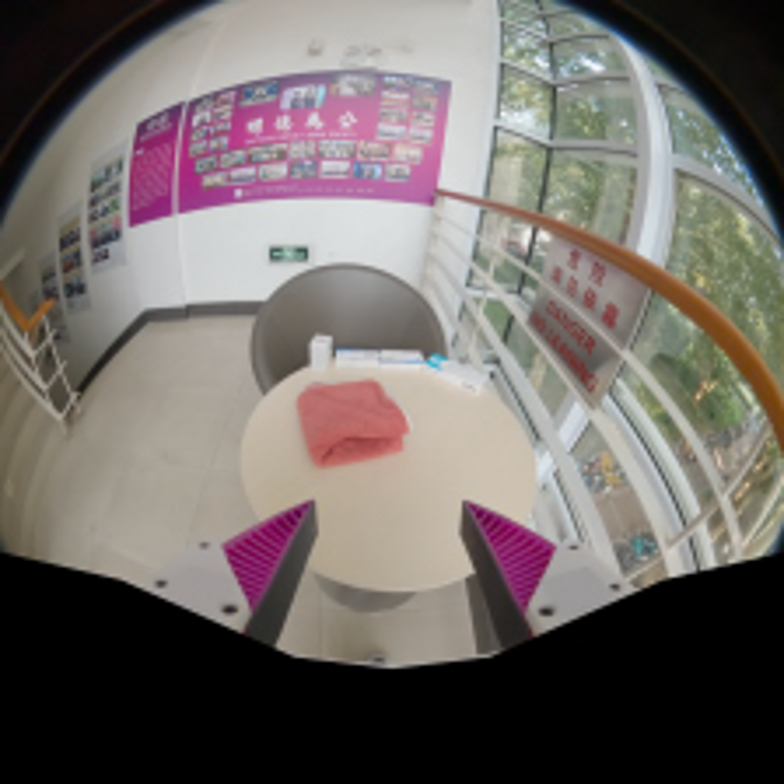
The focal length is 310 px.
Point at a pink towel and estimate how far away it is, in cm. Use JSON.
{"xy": [341, 421], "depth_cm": 52.9}
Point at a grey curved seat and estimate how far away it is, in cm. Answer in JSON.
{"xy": [362, 306], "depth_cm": 132.7}
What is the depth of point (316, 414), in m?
0.553
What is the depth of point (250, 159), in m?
1.642
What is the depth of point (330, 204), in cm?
201.1
